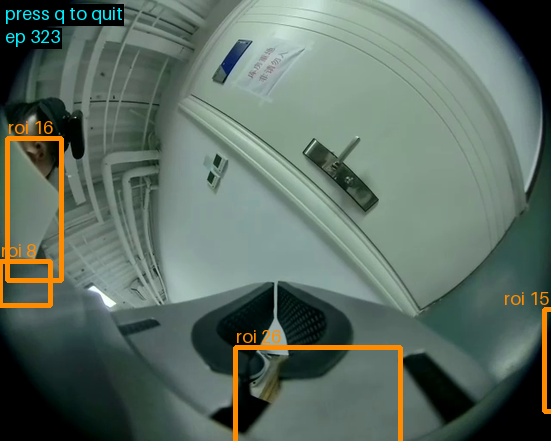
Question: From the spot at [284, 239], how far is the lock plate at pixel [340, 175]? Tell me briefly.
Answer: It comes to 14.2 inches.

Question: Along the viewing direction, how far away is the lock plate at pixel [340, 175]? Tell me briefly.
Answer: That's 16.4 inches.

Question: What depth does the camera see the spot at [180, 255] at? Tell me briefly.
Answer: About 44.2 inches.

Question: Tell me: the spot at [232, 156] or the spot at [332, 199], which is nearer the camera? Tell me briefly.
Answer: The spot at [332, 199], I think.

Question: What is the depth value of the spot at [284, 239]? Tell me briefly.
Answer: Around 23.6 inches.

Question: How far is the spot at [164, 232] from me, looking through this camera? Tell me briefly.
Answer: Estimated at 46.5 inches.

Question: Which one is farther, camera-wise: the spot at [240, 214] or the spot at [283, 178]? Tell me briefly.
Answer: The spot at [240, 214] is further.

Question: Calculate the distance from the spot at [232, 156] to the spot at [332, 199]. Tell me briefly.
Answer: Straight line: 19.2 inches.

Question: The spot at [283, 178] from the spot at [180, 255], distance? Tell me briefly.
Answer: About 51.3 inches apart.

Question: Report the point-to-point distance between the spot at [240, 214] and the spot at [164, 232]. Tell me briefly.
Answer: Approximately 47.6 inches.

